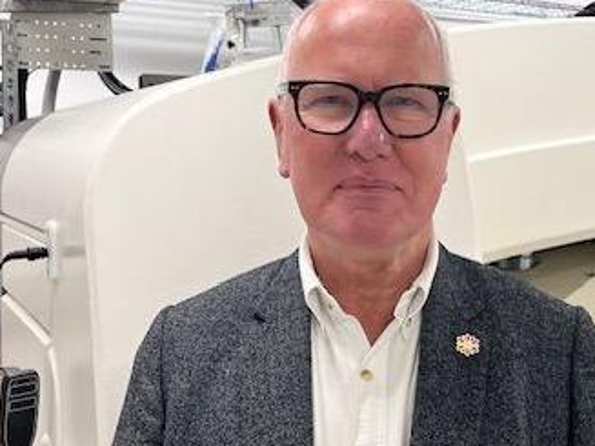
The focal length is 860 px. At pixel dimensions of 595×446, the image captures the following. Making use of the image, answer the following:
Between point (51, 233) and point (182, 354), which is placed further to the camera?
point (51, 233)

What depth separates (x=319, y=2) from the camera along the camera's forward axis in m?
0.75

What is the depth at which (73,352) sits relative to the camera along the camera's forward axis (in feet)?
3.17

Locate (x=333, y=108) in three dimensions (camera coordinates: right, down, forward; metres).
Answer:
(0.03, -0.10, 0.73)

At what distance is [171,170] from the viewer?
0.91m

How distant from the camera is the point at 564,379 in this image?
2.52ft

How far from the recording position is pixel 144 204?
0.89 meters

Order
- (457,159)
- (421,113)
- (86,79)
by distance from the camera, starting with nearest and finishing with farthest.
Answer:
(421,113)
(457,159)
(86,79)

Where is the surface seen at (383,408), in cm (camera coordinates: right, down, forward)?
(7, 16, 75)

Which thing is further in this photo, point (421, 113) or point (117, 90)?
point (117, 90)

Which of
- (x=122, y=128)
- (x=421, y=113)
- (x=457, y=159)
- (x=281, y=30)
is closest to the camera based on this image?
(x=421, y=113)

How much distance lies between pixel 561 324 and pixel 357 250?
22 centimetres

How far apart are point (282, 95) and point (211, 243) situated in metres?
0.25

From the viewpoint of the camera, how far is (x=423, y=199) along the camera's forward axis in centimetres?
73

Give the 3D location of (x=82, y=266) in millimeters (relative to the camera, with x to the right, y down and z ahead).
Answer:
(-215, 45, 900)

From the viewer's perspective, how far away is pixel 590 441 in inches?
29.6

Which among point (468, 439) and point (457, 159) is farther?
point (457, 159)

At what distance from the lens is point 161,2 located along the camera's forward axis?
2539mm

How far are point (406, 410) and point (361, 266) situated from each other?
14 centimetres

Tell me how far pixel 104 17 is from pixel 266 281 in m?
1.02

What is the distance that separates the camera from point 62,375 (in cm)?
102

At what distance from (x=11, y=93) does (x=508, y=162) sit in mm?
1038

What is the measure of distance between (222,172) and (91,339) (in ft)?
0.72
